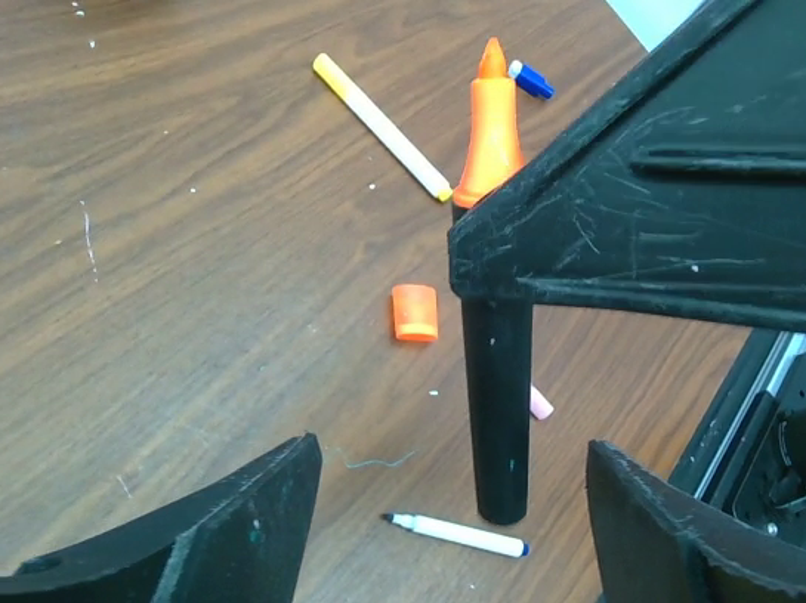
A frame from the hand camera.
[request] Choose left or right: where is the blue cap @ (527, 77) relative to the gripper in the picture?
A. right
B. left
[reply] A
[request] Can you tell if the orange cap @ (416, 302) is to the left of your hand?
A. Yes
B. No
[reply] A
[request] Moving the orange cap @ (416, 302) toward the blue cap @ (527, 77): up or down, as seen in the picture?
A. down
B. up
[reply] B
